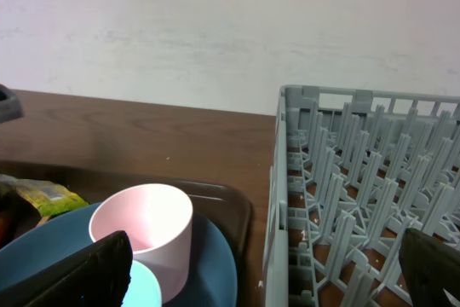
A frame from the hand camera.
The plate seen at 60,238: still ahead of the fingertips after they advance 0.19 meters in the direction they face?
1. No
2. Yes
1
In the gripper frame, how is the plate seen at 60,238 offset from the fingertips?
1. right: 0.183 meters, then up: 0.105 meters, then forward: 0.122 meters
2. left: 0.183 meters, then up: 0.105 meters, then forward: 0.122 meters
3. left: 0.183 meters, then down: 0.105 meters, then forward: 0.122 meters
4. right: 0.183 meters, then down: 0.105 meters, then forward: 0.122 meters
3
